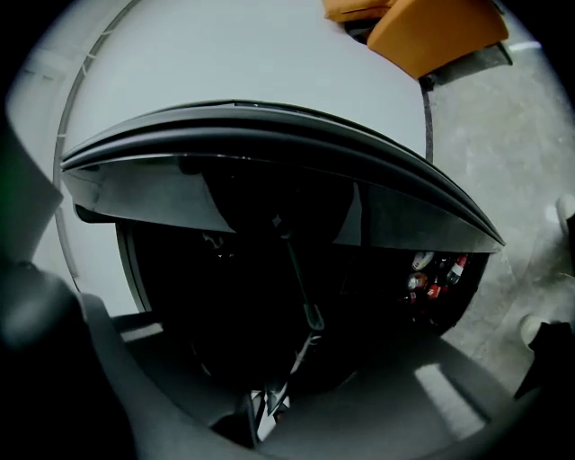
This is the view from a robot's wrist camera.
I'm checking: the spot at pixel (362, 116) further than 24cm from the camera? (yes/no)
Answer:
yes
The spot at pixel (309, 110) is how far from the spot at pixel (346, 111)? [cm]
Answer:
19cm
depth from camera for the spot at pixel (309, 110)
[cm]
Answer:
29cm
Please tell me the depth of the spot at pixel (346, 111) as seen from the camera. [cm]
Answer:
37cm
